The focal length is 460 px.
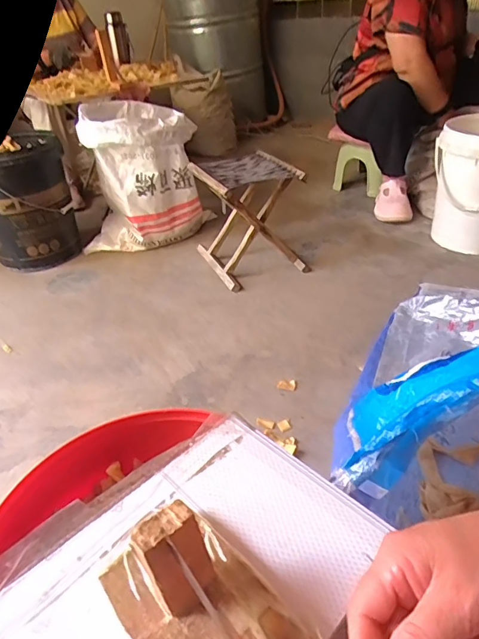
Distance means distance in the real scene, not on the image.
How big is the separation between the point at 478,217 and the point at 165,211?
969mm

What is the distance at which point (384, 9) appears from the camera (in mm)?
1390

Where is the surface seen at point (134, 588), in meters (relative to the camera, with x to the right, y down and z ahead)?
(-0.072, 0.186, 0.317)

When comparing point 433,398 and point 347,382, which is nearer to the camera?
point 433,398

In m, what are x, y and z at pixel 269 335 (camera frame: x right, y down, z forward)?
(0.075, 0.039, 1.142)

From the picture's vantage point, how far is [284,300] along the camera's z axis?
1263 mm

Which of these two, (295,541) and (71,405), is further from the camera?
(71,405)

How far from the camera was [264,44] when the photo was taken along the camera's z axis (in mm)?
2555

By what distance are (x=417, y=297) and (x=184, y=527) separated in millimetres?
959

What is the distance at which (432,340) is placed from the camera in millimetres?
1032

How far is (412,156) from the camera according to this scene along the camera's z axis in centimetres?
164.5

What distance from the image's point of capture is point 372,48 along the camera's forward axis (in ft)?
4.909

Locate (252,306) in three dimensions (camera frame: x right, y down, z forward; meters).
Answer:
(0.037, -0.035, 1.259)

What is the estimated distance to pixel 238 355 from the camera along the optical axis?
109.7 centimetres

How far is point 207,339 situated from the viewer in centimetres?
115.8

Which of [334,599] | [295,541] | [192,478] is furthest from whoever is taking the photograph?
[192,478]

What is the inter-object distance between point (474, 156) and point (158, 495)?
1.233m

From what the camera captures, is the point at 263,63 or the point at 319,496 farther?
the point at 263,63

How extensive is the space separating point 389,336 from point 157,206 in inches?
33.87

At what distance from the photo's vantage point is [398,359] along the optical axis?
3.348ft

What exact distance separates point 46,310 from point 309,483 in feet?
3.717

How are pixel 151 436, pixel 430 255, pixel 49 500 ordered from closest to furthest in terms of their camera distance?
pixel 49 500
pixel 151 436
pixel 430 255

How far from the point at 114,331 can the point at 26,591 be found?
89.6cm
